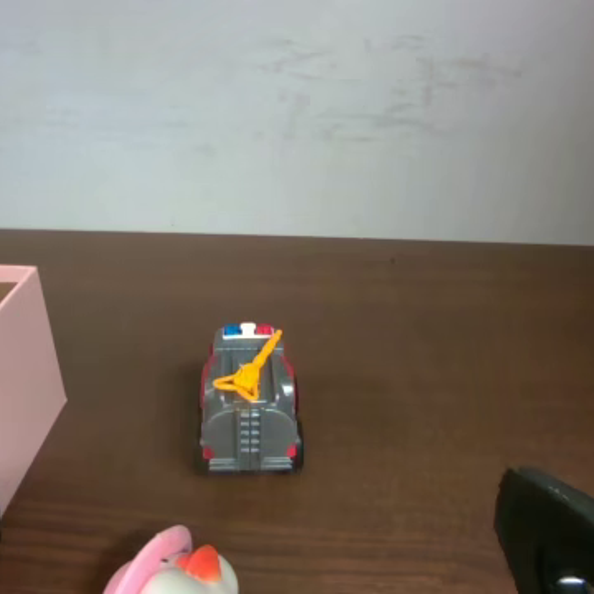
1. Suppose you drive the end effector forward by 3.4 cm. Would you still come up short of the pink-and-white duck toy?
Yes
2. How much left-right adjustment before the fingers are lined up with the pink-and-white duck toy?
Left 3.6 cm
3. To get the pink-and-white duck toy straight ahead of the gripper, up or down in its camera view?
Down
